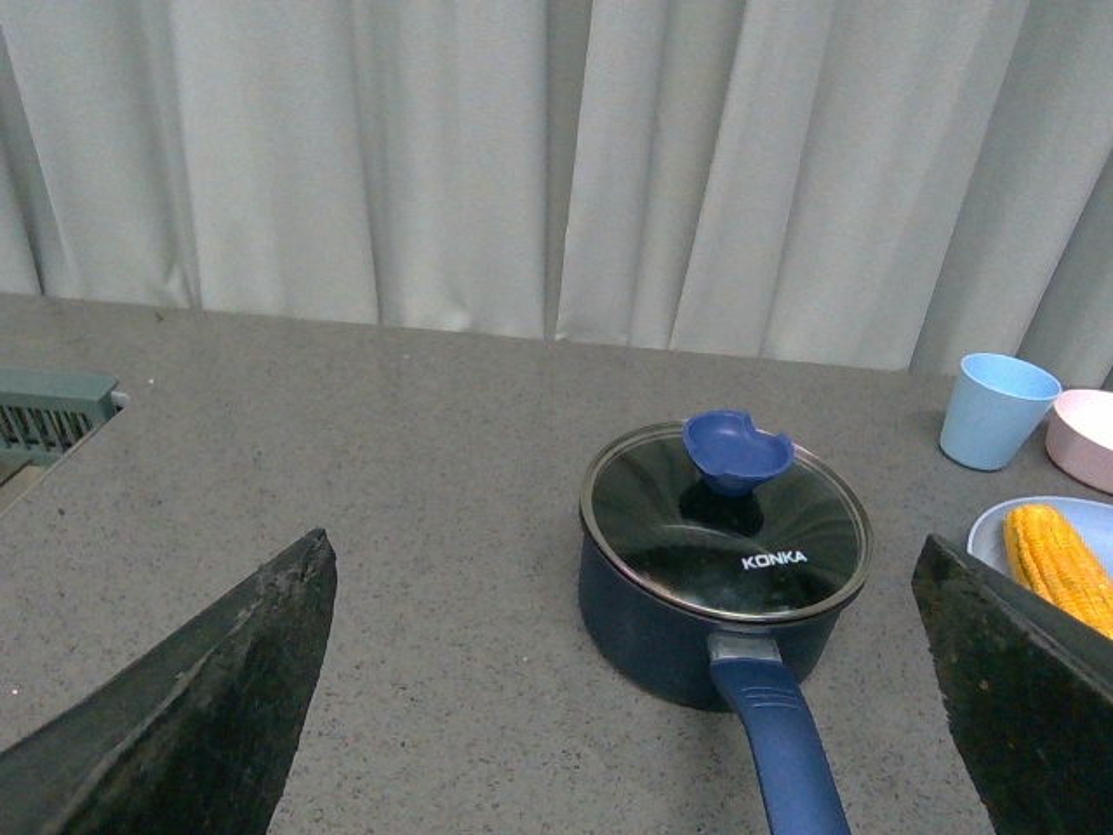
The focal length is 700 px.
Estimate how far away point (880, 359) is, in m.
0.752
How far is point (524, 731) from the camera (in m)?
0.371
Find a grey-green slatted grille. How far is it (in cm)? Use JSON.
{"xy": [47, 407], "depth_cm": 62.3}
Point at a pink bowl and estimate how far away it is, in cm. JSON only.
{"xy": [1080, 430], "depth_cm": 63.0}
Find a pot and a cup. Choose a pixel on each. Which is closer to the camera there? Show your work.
Pot: pixel (713, 592), depth ≈ 34.8 cm
Cup: pixel (1002, 395), depth ≈ 55.9 cm
Comparison: 34.8 < 55.9
Closer to the camera: pot
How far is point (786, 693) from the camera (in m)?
0.308
